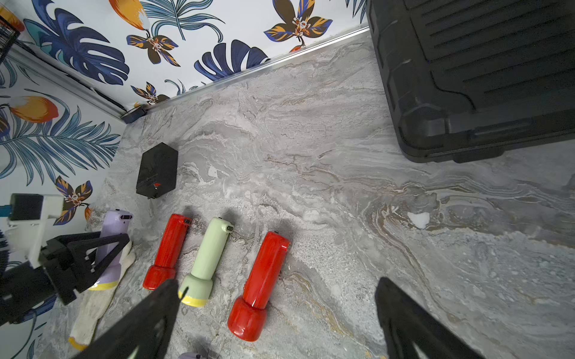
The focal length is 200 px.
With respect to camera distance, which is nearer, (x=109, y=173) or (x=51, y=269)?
(x=51, y=269)

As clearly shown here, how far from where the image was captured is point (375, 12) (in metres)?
0.280

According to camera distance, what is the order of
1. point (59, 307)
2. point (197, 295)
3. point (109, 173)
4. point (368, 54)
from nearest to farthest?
point (197, 295) < point (368, 54) < point (59, 307) < point (109, 173)

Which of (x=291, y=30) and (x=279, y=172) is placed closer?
(x=279, y=172)

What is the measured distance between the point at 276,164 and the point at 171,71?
0.454 meters

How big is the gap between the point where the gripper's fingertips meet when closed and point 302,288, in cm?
19.4

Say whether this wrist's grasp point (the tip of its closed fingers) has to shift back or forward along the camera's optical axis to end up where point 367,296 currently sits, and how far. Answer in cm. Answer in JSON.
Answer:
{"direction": "forward", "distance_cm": 13.6}

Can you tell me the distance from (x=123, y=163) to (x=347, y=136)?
25.91 inches

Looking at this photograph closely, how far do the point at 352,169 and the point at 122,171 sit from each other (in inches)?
25.99

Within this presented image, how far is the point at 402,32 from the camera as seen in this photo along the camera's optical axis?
0.241 meters

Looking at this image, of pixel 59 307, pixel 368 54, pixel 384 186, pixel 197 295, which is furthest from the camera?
pixel 59 307

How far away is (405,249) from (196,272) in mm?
288

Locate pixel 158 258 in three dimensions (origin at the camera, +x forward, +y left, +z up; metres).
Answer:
(0.357, 0.213, -0.136)

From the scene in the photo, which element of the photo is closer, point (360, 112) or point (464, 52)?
point (464, 52)

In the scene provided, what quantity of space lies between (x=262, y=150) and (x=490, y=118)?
0.982ft

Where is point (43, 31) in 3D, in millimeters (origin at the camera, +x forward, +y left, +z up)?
(495, 580, 333)

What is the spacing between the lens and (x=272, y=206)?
32.9 centimetres

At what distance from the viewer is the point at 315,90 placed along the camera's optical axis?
37.4 centimetres

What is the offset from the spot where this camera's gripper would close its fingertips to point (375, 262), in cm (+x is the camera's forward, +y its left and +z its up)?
(14.3, -11.5, -4.5)

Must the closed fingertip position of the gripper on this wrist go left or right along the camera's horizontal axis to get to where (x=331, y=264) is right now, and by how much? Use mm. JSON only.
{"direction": "right", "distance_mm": 67}

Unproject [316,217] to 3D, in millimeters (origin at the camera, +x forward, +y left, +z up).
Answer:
(290, -55, -56)

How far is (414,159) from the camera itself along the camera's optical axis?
23.2 centimetres

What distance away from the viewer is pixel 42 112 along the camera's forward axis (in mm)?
573

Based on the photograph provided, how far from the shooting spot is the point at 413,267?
0.221 metres

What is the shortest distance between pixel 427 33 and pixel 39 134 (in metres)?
0.908

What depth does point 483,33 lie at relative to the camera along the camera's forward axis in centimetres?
19.7

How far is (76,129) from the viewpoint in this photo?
0.634 metres
